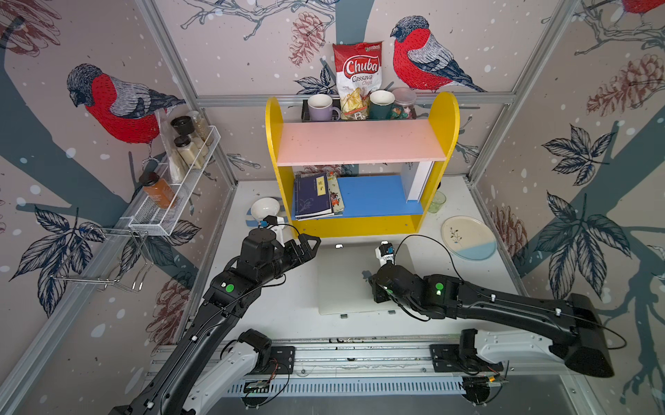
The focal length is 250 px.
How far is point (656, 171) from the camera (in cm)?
54.6
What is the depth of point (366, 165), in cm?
123.4
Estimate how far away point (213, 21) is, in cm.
77.8
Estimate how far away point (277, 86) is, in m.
0.93
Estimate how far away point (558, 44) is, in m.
0.79
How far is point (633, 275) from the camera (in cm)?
59.4
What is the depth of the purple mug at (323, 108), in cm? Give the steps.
Endpoints: (323, 94), (323, 121)
Real span ≈ 9.2 cm
Span in pixels = 121 - 94 = 27 px
Distance = focal length · real span / span in pixels = 250 · 9.2 / 27 = 85.2 cm
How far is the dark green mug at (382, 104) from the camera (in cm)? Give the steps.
Endpoints: (382, 88), (382, 119)
Real span ≈ 10.7 cm
Span in pixels = 119 - 88 = 31 px
Distance = focal length · real span / span in pixels = 250 · 10.7 / 31 = 86.3 cm
